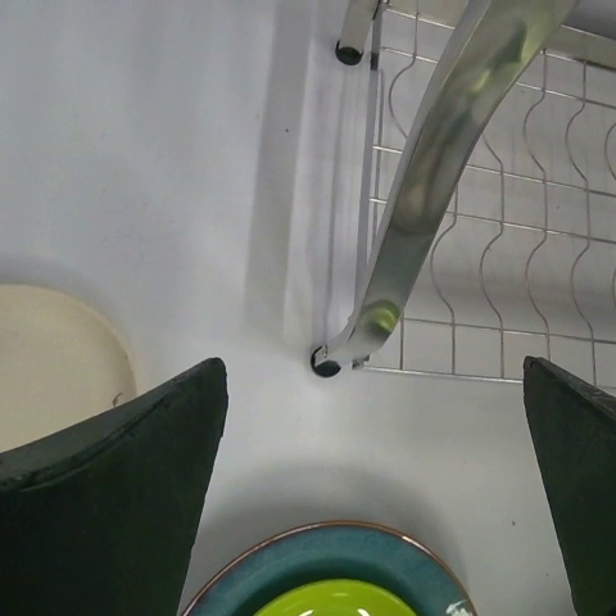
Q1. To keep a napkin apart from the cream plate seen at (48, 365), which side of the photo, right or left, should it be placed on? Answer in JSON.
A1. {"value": "right"}

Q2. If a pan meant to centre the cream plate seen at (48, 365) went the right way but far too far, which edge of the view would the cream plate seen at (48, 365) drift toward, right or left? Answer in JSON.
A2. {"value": "right"}

